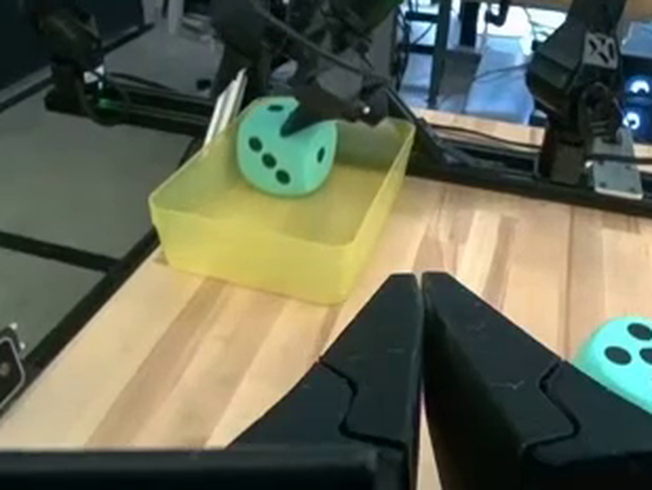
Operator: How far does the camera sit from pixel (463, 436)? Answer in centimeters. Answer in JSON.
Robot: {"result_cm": 8.0}
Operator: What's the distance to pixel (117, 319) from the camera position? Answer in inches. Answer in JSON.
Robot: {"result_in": 22.4}
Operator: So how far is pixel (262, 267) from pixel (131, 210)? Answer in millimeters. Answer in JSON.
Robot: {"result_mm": 1881}
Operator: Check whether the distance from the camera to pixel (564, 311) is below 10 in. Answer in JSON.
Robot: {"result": false}
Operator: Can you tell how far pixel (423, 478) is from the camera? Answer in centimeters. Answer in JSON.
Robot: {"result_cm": 45.2}
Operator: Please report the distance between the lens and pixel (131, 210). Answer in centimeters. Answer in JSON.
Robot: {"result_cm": 236.2}
